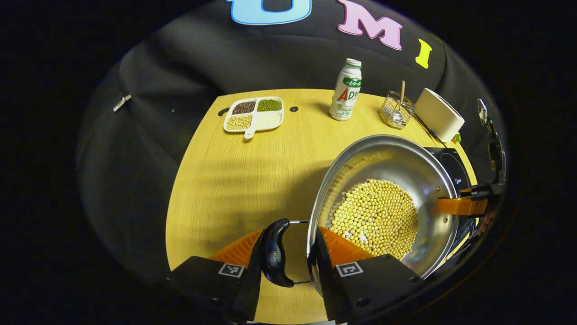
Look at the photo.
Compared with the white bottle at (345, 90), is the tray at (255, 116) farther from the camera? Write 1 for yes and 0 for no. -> 1
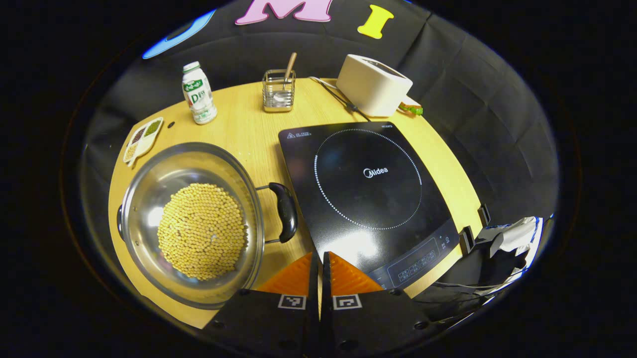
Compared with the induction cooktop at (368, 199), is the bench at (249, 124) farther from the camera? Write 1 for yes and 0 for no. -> 1
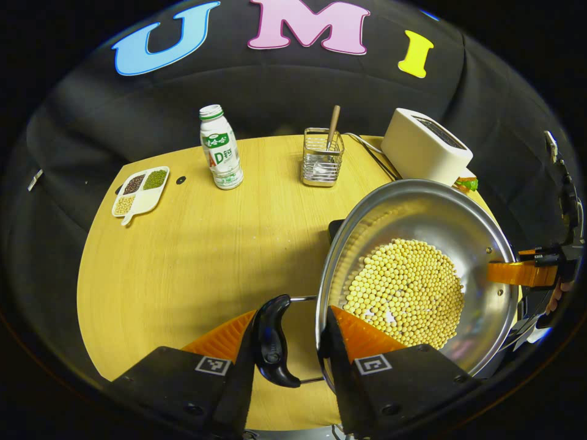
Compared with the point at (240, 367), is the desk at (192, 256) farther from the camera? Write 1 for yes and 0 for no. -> 1
